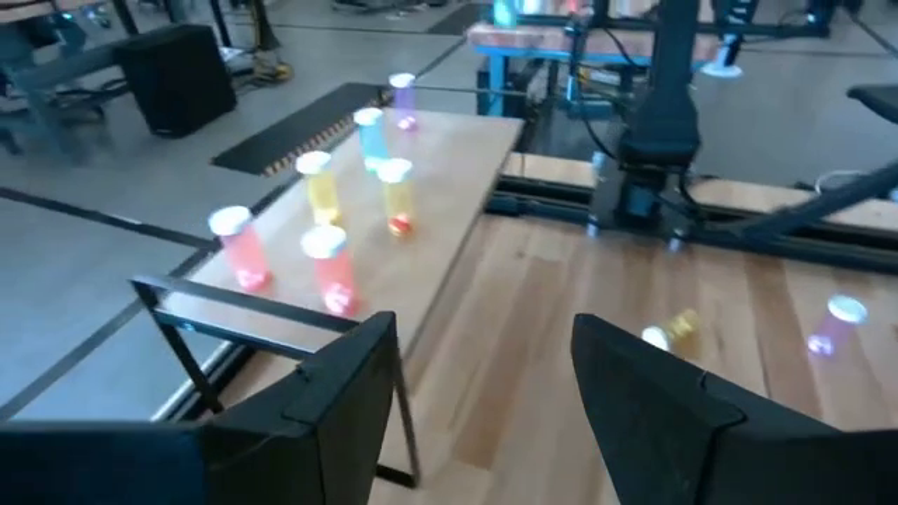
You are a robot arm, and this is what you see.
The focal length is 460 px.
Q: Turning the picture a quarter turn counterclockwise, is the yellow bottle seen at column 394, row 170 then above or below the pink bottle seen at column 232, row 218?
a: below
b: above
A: b
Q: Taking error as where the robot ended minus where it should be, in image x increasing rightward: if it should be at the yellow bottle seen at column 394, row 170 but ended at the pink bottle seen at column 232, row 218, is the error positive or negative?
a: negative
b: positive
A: a
